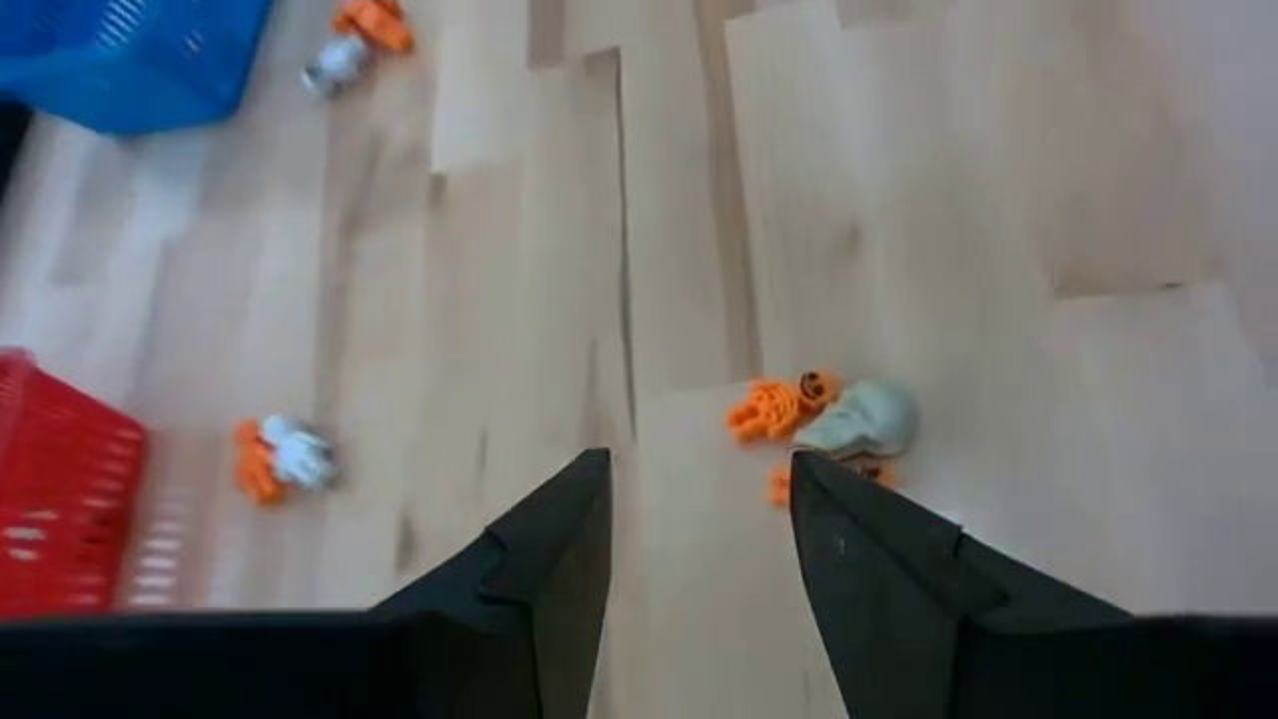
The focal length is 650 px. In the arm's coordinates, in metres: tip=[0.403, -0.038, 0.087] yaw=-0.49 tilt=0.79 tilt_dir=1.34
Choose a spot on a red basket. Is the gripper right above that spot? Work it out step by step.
Red basket: pixel (72, 446)
Where the gripper would land: (761, 549)
Gap right in the picture ≈ -0.246 m
Gap up in the picture ≈ 0.041 m
Picture right, in the arm's axes = (cos(yaw), sin(yaw)) = (cos(-0.49), sin(-0.49)) = (0.882, -0.471)
Picture up, in the arm's axes = (-sin(yaw), cos(yaw)) = (0.471, 0.882)
Move = gap right * picture right + gap up * picture up = -0.246 * (0.882, -0.471) + 0.041 * (0.471, 0.882) = (-0.198, 0.152) m
New position = tip + move = (0.403, -0.038) + (-0.198, 0.152) = (0.205, 0.114) m
Distance to move = sqrt((-0.198)^2 + 0.152^2) = 0.250 m
Lined up (within 0.02 m)? 0.250 >= 0.02, so no
